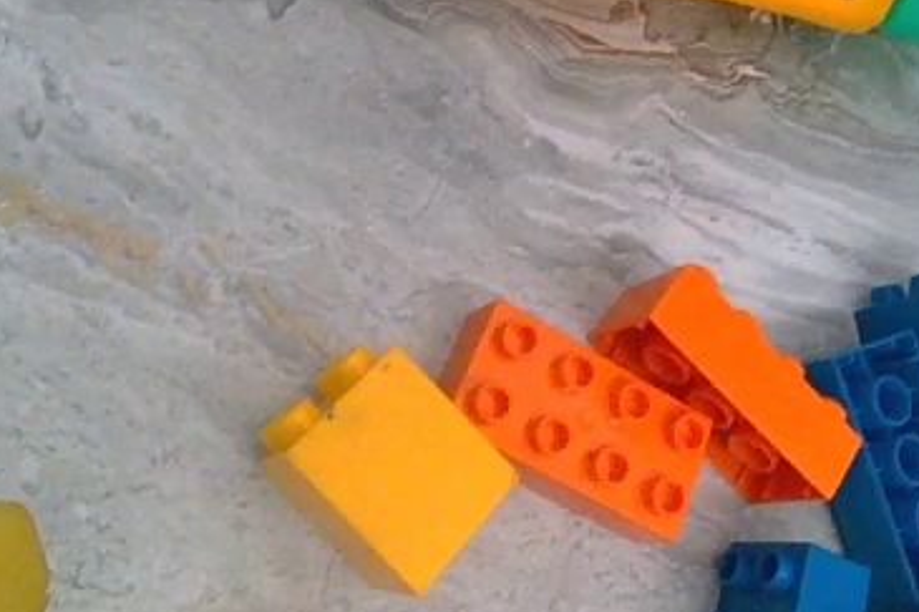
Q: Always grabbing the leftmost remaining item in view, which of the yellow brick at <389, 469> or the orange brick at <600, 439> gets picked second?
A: The orange brick
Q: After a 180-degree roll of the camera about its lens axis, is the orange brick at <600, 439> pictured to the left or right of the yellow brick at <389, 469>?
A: Left
